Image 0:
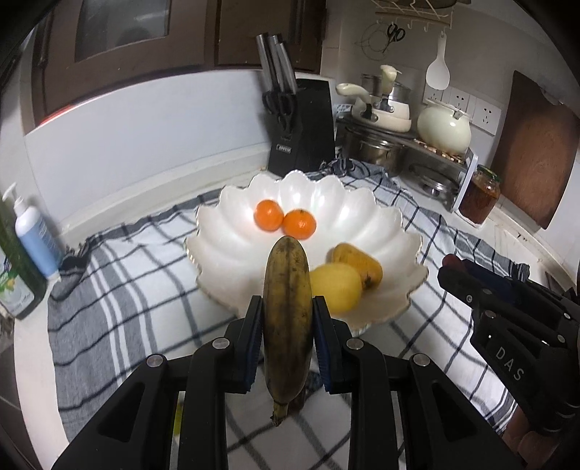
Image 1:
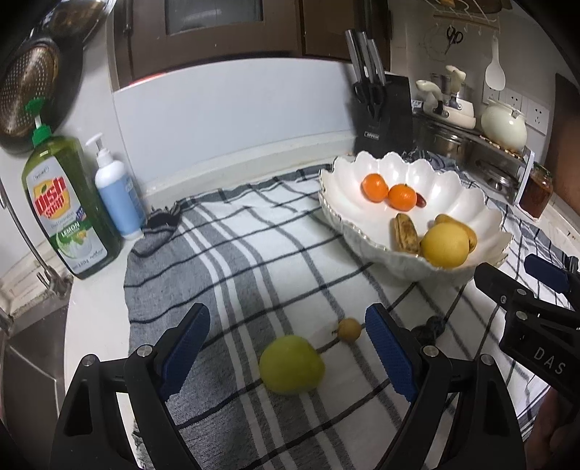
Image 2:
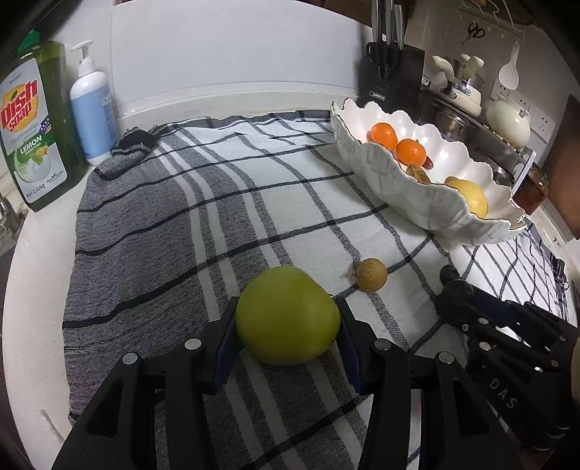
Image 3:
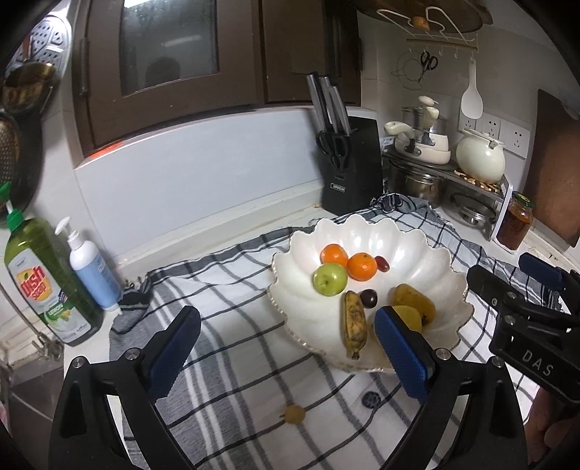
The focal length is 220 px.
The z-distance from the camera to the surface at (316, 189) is 552 millimeters.
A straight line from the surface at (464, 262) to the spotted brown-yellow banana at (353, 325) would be 314 millimeters long.
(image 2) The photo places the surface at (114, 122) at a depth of 205 millimeters.
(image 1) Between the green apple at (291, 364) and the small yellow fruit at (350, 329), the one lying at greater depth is the small yellow fruit.
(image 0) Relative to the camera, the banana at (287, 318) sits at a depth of 98 millimeters.
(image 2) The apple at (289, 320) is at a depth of 82 millimeters.
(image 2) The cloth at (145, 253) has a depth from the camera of 139 millimeters.
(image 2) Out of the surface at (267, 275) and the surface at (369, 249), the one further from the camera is the surface at (369, 249).
